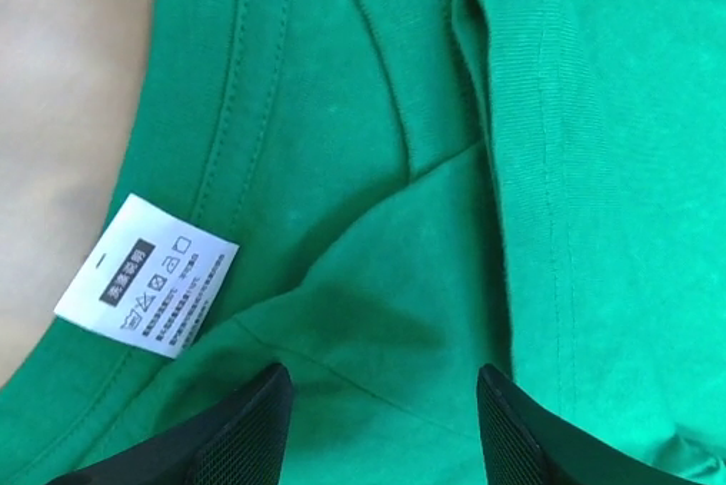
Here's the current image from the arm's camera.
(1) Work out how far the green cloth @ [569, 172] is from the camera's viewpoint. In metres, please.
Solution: 0.150 m
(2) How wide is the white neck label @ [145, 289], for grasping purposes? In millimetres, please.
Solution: 27 mm
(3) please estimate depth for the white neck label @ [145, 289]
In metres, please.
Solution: 0.125 m
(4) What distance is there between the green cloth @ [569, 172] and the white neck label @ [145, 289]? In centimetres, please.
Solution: 11.0 cm
